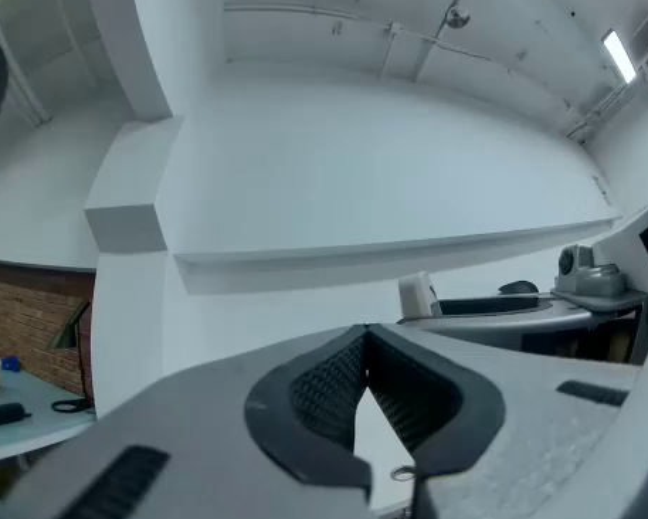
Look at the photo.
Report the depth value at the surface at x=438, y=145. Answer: About 122.6cm.
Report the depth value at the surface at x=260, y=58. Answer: About 132.6cm.
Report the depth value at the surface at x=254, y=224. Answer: About 93.3cm.
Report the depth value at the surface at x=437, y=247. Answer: About 114.9cm.
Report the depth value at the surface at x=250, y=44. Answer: About 119.8cm.
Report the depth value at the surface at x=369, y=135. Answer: About 117.5cm.
